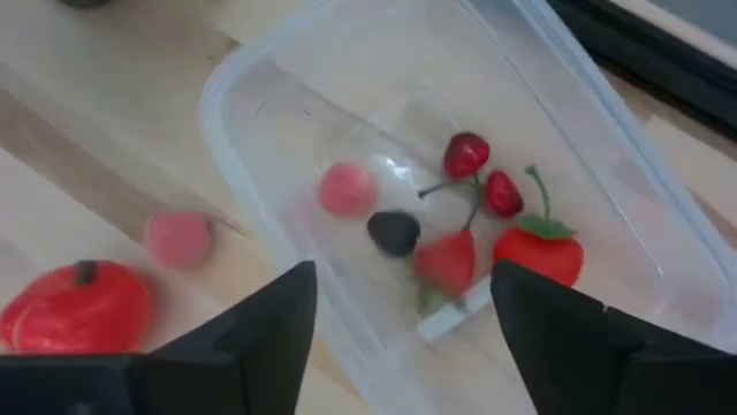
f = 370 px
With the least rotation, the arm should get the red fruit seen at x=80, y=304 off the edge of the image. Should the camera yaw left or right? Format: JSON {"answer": "right"}
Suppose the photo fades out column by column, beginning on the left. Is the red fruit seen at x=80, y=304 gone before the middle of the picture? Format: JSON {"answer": "yes"}
